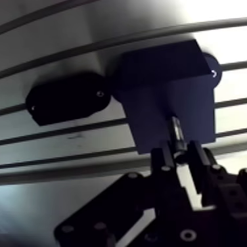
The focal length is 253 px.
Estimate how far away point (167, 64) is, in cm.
20.8
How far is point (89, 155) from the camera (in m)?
0.352
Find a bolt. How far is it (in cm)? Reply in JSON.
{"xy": [175, 130], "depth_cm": 19.1}
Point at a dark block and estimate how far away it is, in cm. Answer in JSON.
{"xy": [164, 85], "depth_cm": 19.0}
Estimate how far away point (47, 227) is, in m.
0.483
